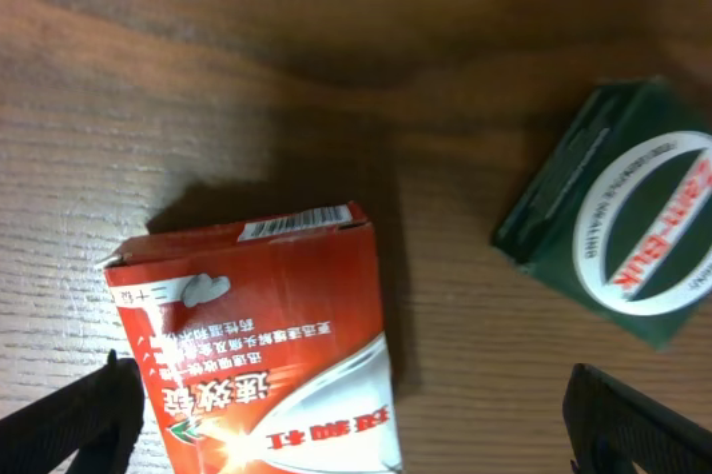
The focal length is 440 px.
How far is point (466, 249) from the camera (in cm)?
15.0
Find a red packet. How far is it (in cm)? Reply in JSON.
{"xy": [247, 295], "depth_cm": 10.9}
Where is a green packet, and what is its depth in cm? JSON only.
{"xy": [645, 207], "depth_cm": 12.3}
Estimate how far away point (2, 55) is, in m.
0.119
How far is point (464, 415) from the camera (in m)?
0.170
